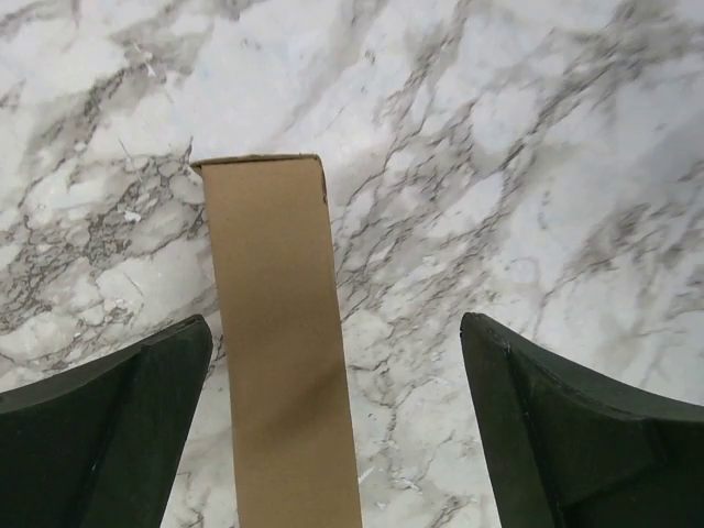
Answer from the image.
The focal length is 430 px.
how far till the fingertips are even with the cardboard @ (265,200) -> Roughly 55 mm ahead of the tips.
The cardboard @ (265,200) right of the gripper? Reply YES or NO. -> NO.
